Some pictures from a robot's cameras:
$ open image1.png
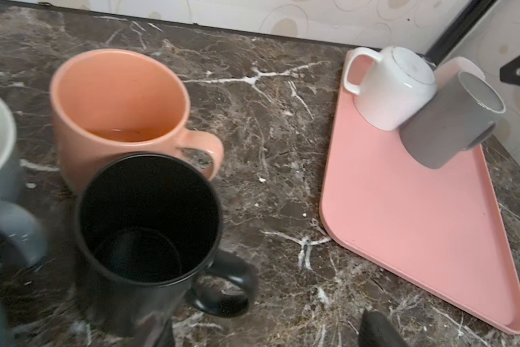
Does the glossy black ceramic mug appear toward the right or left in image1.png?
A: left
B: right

A

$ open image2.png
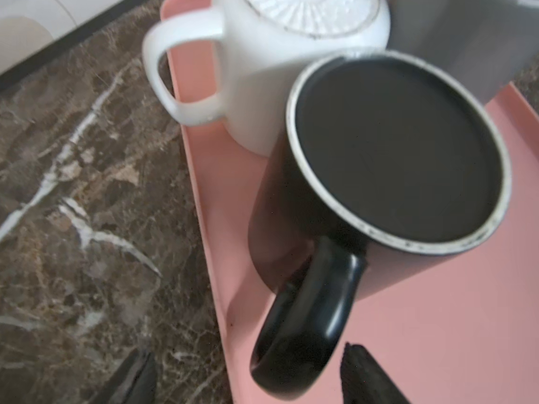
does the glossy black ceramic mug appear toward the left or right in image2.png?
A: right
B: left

A

